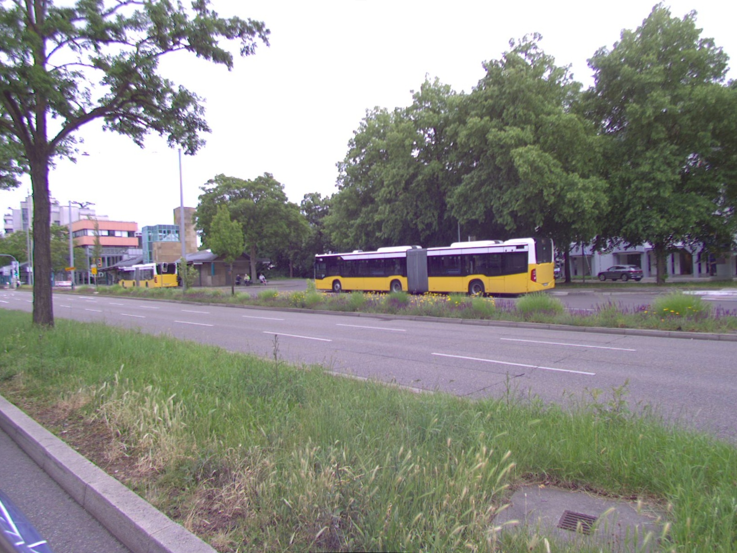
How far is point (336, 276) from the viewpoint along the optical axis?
1347 inches

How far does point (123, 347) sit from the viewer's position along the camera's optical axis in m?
7.43

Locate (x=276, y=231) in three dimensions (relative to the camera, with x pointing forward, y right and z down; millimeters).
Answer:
(49452, -9951, -4745)

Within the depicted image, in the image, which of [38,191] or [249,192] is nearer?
[38,191]

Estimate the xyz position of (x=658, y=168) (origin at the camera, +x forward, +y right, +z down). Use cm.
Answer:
(2493, 1563, -566)

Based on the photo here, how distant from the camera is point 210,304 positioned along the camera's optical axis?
28353 millimetres

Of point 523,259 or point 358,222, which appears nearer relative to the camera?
point 523,259

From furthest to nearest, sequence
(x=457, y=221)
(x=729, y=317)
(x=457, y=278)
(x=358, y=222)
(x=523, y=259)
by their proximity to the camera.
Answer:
(x=358, y=222)
(x=457, y=221)
(x=457, y=278)
(x=523, y=259)
(x=729, y=317)

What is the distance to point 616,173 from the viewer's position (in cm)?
2649

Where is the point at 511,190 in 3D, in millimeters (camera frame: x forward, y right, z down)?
(26691, 8313, -4837)

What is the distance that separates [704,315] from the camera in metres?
11.7

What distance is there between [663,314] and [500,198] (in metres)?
17.4

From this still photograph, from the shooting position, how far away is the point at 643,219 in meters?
25.6

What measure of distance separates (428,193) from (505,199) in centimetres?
828

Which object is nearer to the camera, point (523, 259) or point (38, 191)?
point (38, 191)

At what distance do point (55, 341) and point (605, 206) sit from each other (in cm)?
2517

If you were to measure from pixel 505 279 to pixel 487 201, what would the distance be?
553 centimetres

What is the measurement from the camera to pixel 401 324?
1591 cm

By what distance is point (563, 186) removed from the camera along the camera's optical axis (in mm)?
24417

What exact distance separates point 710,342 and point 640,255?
4897cm

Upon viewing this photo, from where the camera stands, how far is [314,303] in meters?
21.5

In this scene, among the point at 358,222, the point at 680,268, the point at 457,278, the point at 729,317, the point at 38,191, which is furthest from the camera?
the point at 680,268

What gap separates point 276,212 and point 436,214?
82.7 feet
